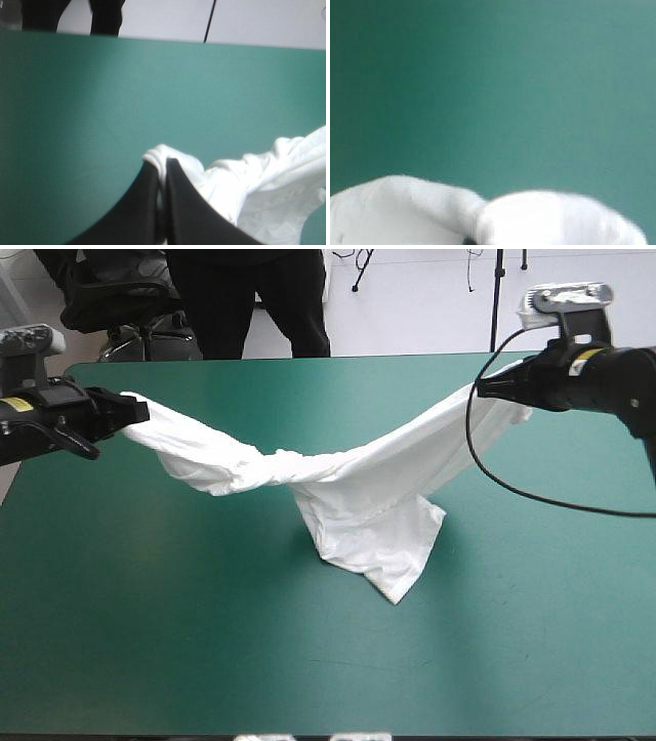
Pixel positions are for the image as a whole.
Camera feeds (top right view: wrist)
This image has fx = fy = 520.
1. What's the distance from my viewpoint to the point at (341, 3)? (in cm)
60.7 centimeters
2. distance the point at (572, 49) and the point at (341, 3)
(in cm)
26.9 centimeters
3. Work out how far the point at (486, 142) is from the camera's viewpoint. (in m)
0.510 meters
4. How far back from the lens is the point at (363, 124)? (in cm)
52.8 centimeters
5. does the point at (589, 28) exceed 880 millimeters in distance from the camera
nope
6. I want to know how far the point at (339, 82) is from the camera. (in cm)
55.3 centimeters
